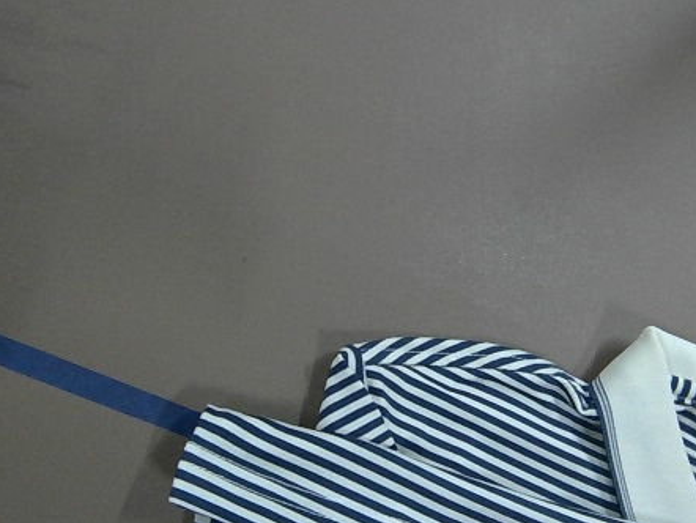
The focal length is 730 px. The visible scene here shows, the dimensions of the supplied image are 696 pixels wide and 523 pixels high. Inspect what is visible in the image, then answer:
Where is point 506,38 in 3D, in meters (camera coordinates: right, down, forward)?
(0.077, -0.109, 0.356)

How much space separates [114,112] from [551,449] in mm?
227

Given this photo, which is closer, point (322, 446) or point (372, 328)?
point (322, 446)

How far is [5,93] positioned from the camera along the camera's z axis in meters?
0.276

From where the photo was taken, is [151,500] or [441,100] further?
[441,100]

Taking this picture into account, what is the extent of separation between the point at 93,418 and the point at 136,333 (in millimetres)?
34

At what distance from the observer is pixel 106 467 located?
262 mm

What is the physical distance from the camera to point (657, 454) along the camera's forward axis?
12.69 inches

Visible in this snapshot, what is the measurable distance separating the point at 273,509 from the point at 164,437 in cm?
4.8

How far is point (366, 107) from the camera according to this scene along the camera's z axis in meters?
0.324

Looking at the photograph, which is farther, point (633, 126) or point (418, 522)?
point (633, 126)

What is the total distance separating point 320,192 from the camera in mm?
309

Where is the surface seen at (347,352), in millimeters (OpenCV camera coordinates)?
(0, 36, 292)

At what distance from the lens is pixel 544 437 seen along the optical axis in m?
0.312

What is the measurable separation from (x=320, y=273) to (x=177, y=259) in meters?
0.058

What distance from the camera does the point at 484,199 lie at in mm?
333

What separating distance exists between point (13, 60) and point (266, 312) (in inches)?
5.40

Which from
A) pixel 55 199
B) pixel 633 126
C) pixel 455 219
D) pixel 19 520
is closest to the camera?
pixel 19 520

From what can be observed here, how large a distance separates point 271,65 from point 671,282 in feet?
0.713

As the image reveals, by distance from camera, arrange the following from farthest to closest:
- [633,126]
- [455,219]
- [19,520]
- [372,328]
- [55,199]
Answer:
[633,126], [455,219], [372,328], [55,199], [19,520]

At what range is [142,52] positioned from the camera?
0.296 m

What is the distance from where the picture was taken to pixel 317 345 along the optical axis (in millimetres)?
296

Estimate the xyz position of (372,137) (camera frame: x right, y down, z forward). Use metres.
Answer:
(0.011, -0.054, 0.322)
